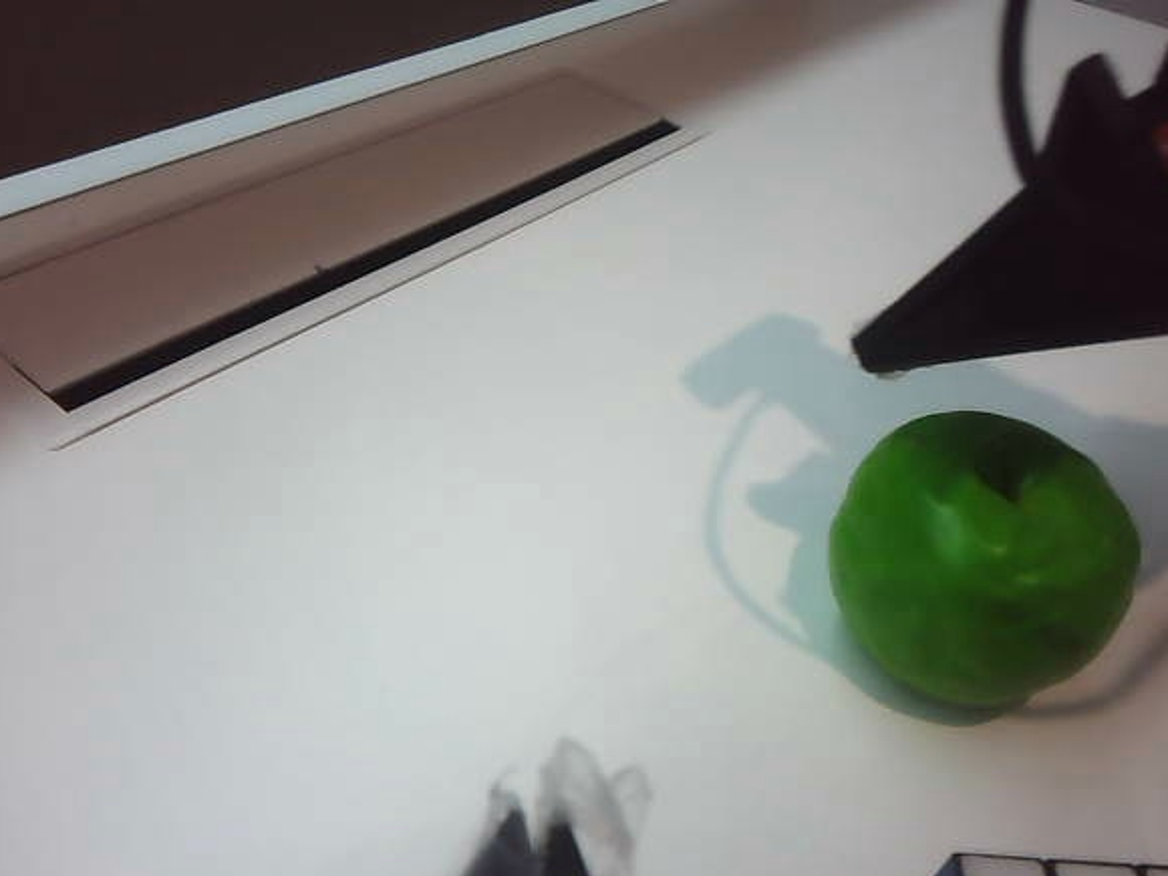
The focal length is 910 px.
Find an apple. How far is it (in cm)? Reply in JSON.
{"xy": [985, 558], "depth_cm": 22.6}
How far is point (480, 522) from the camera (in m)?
0.305
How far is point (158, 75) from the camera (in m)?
0.409
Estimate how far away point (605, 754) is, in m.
0.249
